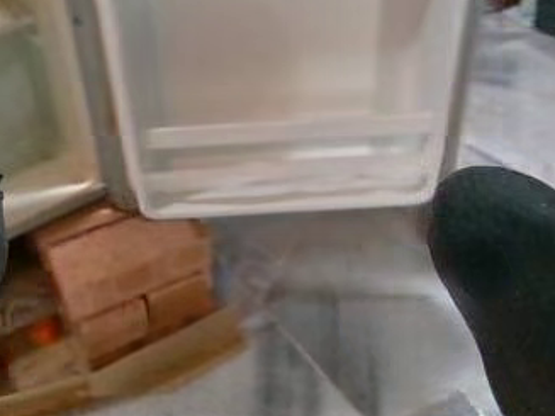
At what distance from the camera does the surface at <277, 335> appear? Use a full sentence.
The estimated depth of the surface at <277, 335> from the camera is 103.1 centimetres.
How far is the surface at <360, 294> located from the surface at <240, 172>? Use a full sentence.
The surface at <360, 294> and the surface at <240, 172> are 35.7 centimetres apart.
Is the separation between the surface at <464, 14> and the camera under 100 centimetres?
Yep
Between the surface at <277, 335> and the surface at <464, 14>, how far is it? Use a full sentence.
A string stretched from the surface at <464, 14> to the surface at <277, 335> would measure 52.9 centimetres.
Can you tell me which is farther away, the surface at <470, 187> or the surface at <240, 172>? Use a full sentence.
From the camera's viewpoint, the farther of the surface at <470, 187> and the surface at <240, 172> is the surface at <240, 172>.
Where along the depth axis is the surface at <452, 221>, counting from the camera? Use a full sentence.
In this image, the depth of the surface at <452, 221> is roughly 10.3 centimetres.
